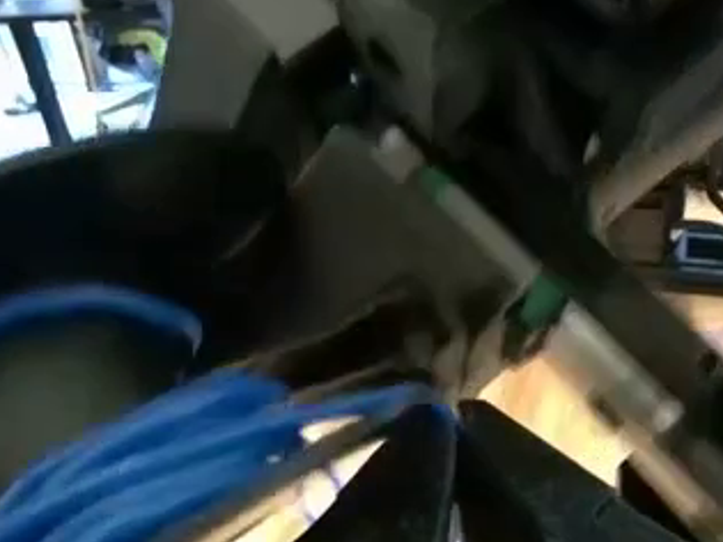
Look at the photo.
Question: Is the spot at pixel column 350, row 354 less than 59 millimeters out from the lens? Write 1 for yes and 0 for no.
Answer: 0

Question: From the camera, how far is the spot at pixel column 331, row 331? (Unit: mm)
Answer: 113

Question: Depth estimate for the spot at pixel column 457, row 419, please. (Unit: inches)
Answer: 3.7

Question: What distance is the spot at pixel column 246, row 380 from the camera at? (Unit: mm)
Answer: 110

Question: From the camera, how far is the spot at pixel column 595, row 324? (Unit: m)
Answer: 0.113

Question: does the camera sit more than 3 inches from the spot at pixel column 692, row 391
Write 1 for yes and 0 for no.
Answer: 1

